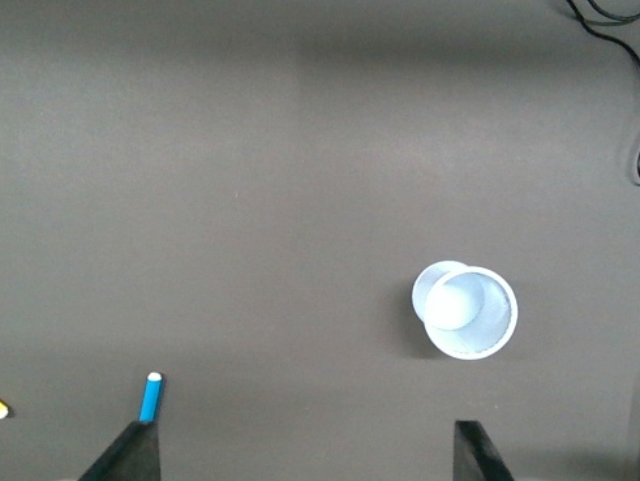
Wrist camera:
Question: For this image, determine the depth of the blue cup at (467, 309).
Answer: 558 millimetres or so.

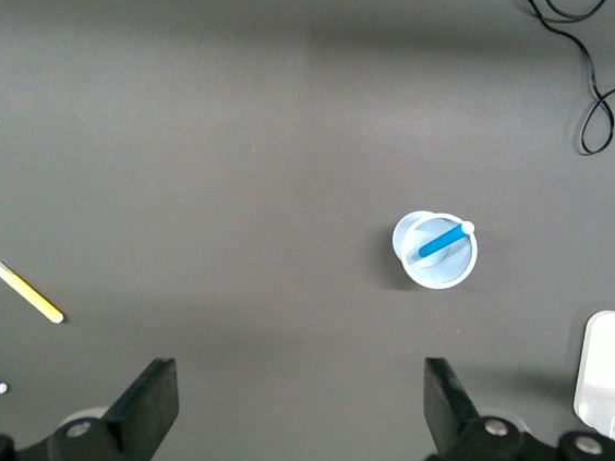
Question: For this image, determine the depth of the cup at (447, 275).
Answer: 520 millimetres or so.

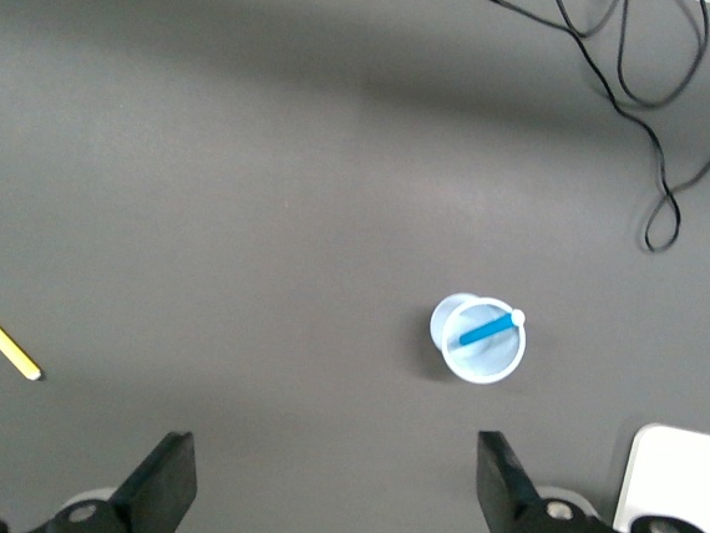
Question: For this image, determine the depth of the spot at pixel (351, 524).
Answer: 614 millimetres or so.

